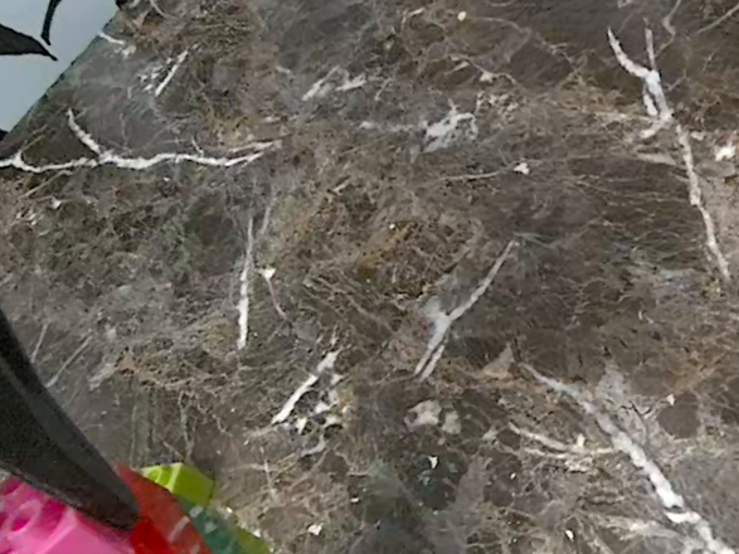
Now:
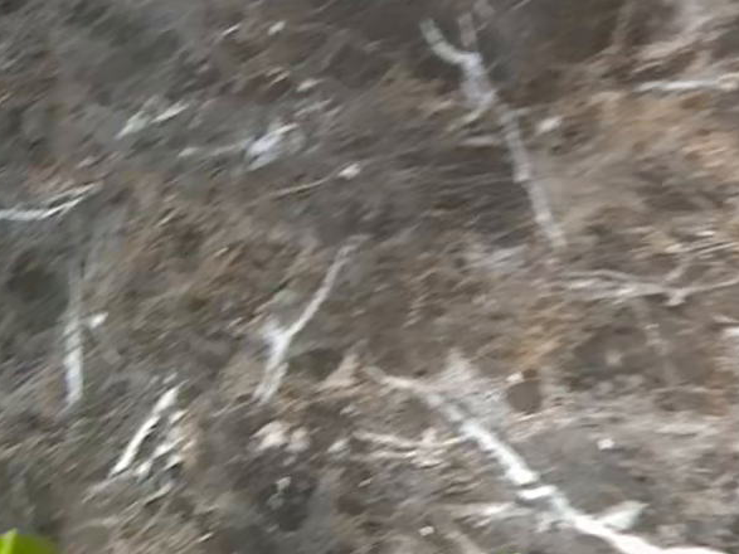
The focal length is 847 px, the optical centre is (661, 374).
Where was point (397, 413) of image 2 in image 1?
[549, 414]
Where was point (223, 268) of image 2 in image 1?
[392, 243]
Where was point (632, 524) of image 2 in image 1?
out of view
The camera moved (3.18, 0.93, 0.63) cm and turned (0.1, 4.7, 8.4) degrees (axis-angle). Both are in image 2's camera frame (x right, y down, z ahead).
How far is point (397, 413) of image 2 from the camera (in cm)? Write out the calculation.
Match in image 1: (549, 414)
Lens distortion: small
Without the rotation = (549, 414) rotated by (-0.1, -4.7, -8.4) degrees = (485, 437)
Shift in x = 485 - 397 = 88 px
Pixels from centre = 485 - 661 = -176 px
Depth = (focal length * move right - pixels from centre * move ahead) / shift = (847 * 3.18 - (-176) * 0.63) / 88 = (2693.46 - (-110.88)) / 88 = 2804.34 / 88 = 31.9 cm
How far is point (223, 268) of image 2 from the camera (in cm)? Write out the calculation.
Match in image 1: (392, 243)
Lens distortion: small, but non-square pixels can throw off triangulation
Depth by eye: about 38.7 cm
